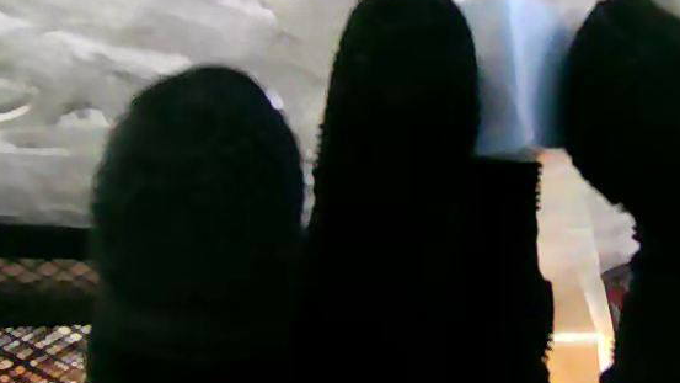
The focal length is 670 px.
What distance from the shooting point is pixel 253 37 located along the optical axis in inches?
4.59

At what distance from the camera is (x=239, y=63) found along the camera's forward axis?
0.409 ft

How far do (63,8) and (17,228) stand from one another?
113 millimetres

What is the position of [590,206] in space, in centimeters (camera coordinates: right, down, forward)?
(9.1, 0.5, 23.1)

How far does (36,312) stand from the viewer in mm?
219

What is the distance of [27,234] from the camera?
205 millimetres

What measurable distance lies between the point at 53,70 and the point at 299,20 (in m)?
0.04

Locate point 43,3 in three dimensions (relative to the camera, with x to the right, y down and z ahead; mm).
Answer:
(-42, -27, 106)

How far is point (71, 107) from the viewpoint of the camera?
0.14 m

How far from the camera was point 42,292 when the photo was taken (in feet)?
0.71

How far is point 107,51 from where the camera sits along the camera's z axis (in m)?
0.12

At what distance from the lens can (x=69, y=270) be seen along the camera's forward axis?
212mm

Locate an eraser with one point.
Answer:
(517,69)
